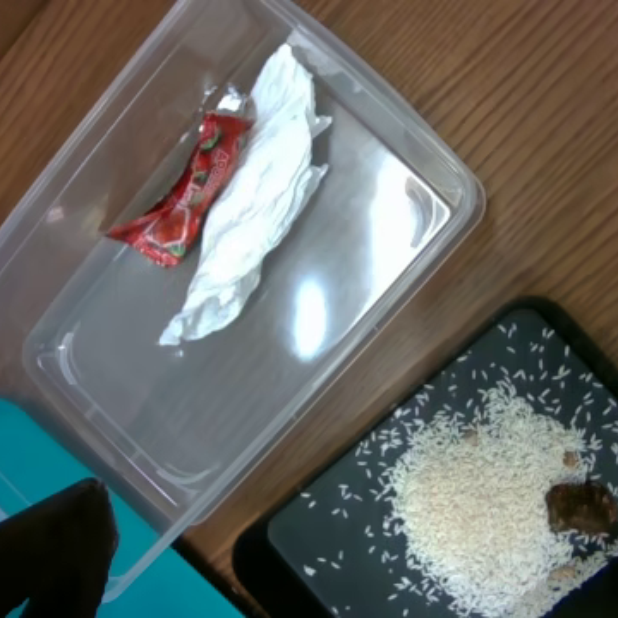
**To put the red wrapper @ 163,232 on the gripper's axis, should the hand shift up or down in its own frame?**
down

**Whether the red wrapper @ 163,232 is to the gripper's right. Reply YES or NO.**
NO

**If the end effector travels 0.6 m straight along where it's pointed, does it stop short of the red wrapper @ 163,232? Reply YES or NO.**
NO

